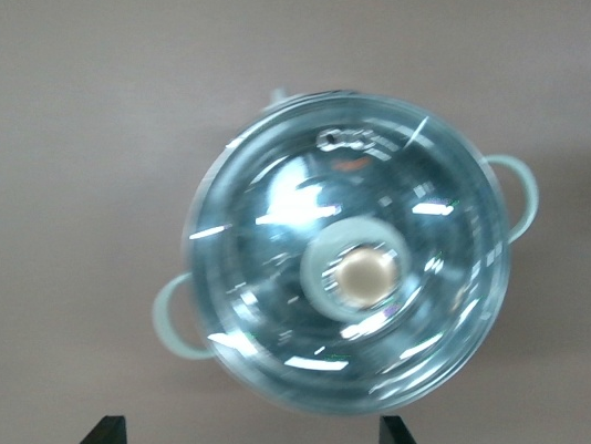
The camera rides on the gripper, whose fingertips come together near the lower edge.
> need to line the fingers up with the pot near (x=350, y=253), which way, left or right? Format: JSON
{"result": "right"}
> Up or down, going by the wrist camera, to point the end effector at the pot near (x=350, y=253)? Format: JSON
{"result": "up"}
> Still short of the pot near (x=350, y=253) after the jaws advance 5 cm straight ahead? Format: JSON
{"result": true}
